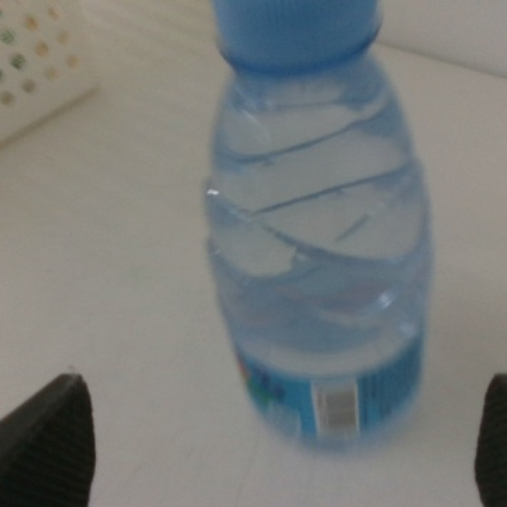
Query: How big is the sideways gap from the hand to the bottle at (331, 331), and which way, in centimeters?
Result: For the bottle at (331, 331): 1.6 centimeters right.
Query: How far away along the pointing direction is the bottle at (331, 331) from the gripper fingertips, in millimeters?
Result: Approx. 56 millimeters.
